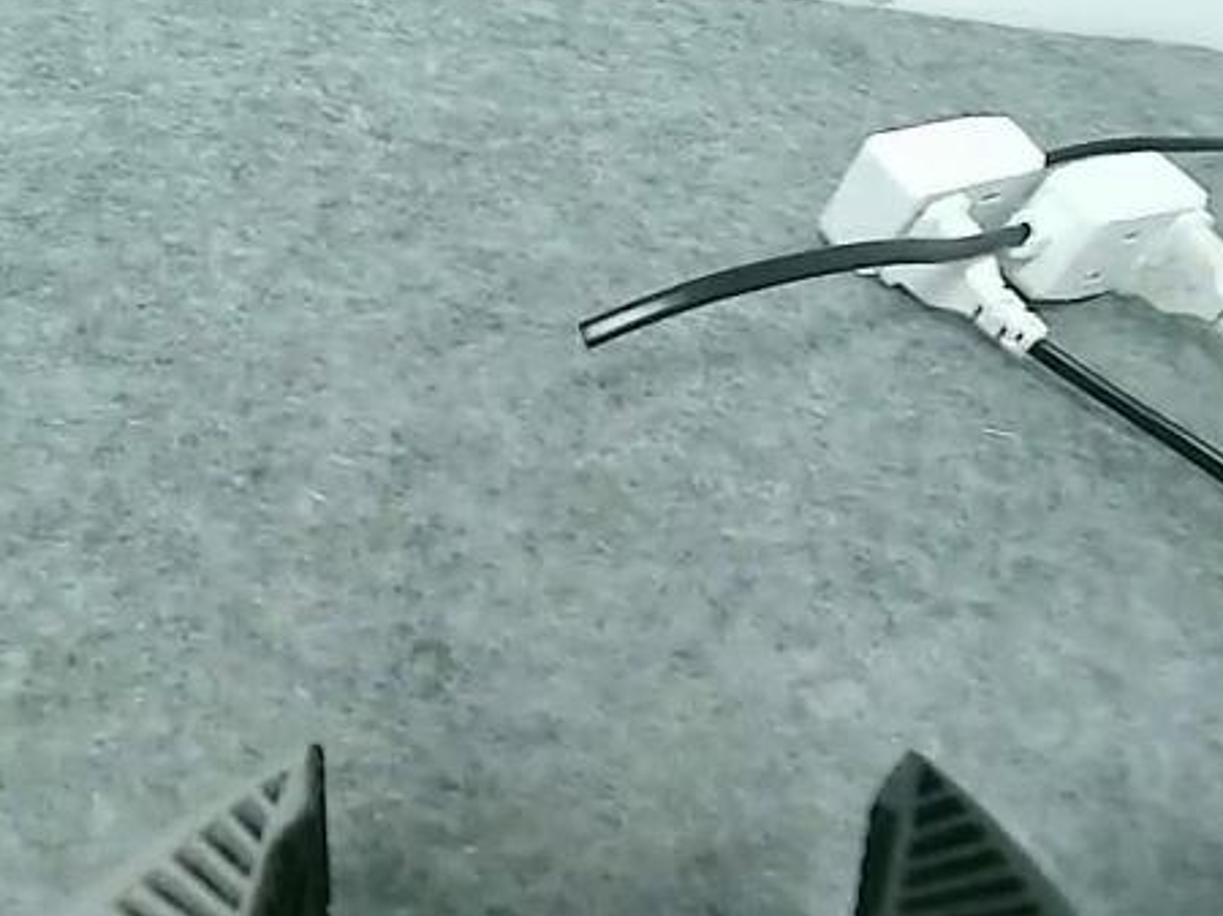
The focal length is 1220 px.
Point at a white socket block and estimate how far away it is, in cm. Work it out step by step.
Location: (985, 161)
Edge pixels: (839, 186), (1042, 167)
Size in the image = sqrt((1042 - 839)^2 + (186 - 167)^2) = 204 px
Physical size: about 4.9 cm
Distance from the camera = focal length * physical size / size in the image = 1220 * 4.9 / 204 = 29.3 cm
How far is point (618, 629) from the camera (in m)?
0.224
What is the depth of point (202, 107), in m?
0.310
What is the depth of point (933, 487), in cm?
26.3
